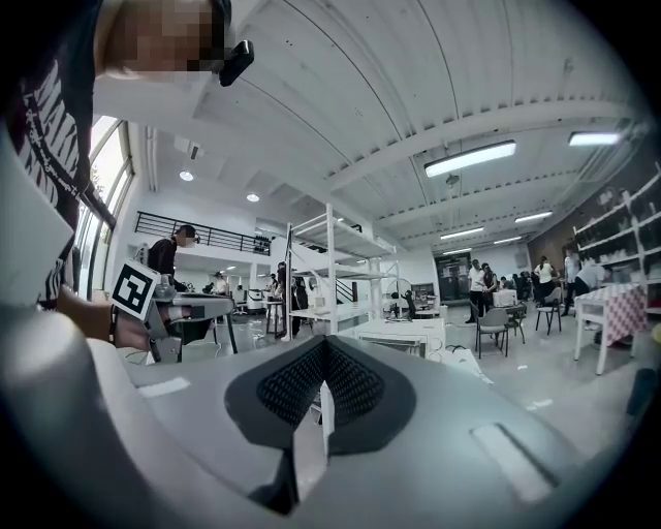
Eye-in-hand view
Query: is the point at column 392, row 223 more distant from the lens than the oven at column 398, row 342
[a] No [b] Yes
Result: [b] Yes
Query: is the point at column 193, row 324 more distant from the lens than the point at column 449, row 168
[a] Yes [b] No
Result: [b] No
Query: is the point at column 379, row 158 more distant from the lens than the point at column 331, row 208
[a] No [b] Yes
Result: [b] Yes
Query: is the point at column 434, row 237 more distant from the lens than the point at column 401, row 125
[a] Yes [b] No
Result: [a] Yes
